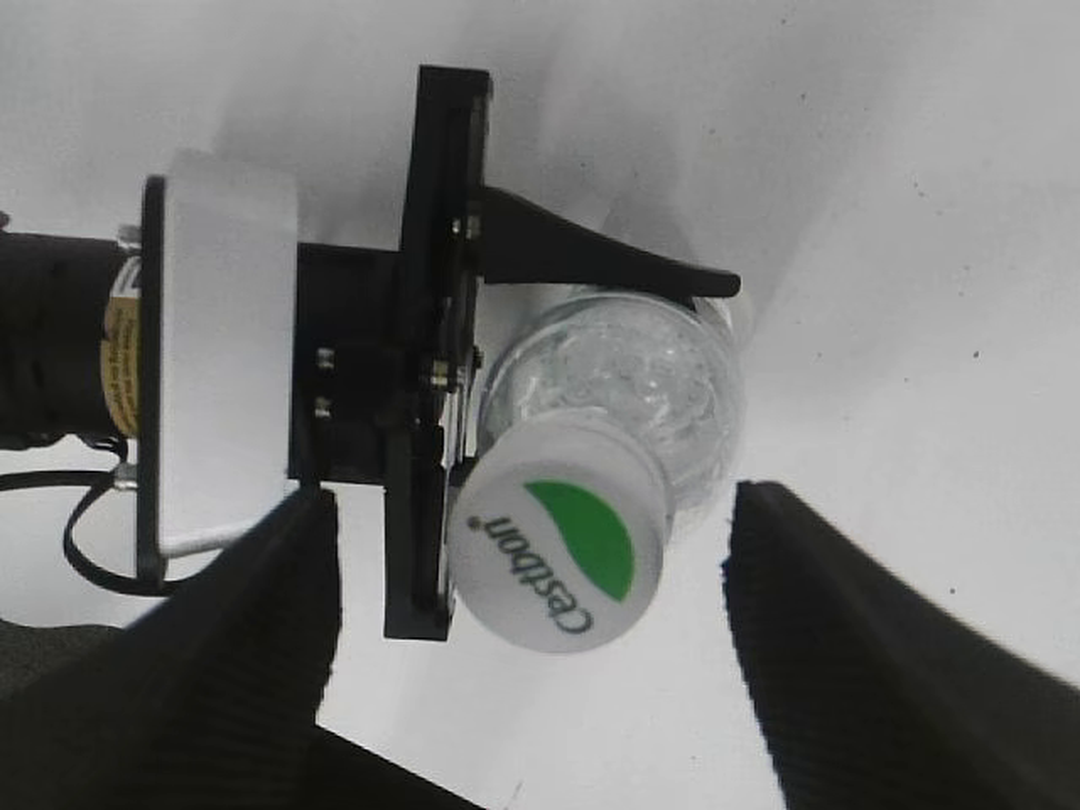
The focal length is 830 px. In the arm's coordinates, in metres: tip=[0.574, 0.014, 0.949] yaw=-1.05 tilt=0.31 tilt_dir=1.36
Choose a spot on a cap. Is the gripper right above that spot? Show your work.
Cap: pixel (562, 534)
Going straight down, the gripper lands at: (535, 548)
Offset right in the picture ≈ 0.005 m
Offset up in the picture ≈ 0.007 m
Picture right, in the arm's axes = (cos(yaw), sin(yaw)) = (cos(-1.05), sin(-1.05)) = (0.498, -0.867)
Picture up, in the arm's axes = (-sin(yaw), cos(yaw)) = (0.867, 0.498)
Move = offset right × picture right + offset up × picture up = 0.005 × (0.498, -0.867) + 0.007 × (0.867, 0.498) = (0.009, -0.001) m
New position = tip + move = (0.574, 0.014) + (0.009, -0.001) = (0.583, 0.013) m
Distance to move = √(0.009² + (-0.001)²) = 0.009 m
Lined up (within 0.02 m)? 0.009 < 0.02, so yes
